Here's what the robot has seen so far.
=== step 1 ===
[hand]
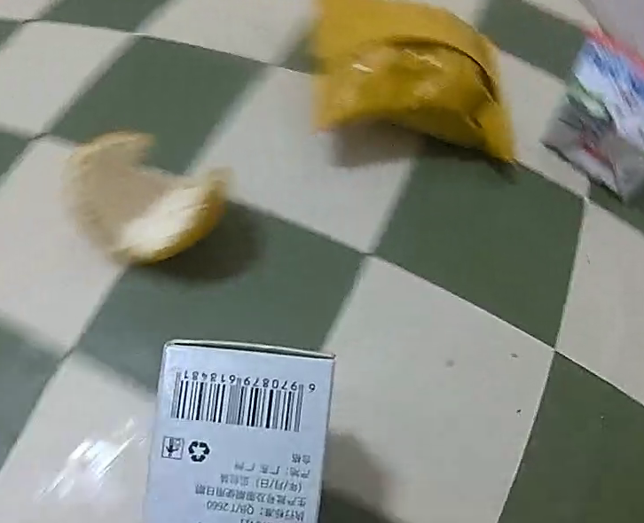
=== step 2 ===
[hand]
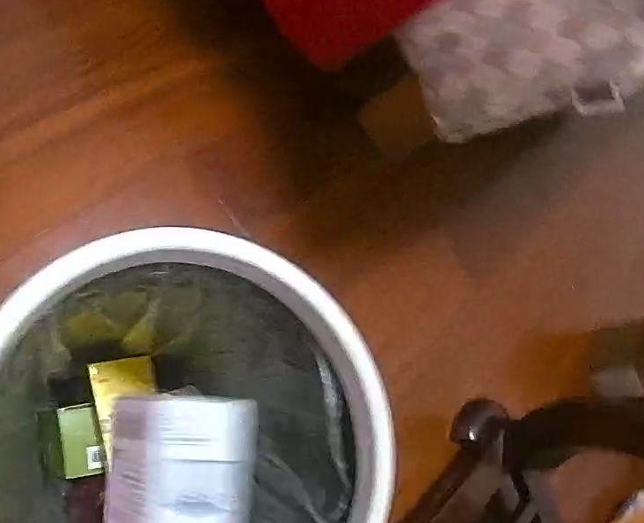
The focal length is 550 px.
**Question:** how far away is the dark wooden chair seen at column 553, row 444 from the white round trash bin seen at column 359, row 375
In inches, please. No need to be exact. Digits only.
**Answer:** 17

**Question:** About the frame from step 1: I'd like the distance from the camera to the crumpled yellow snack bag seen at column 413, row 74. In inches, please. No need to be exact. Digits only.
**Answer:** 8

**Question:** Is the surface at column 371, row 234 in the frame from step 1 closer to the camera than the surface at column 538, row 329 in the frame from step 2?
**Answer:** Yes

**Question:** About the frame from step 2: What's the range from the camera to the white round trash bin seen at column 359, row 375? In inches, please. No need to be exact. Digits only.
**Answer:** 12

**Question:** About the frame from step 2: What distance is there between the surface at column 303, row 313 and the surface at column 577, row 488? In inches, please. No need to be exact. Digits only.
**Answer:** 31

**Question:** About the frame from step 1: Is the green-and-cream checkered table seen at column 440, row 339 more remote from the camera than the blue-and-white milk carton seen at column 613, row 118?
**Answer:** No

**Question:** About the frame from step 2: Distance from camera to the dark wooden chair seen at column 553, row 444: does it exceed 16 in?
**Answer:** Yes

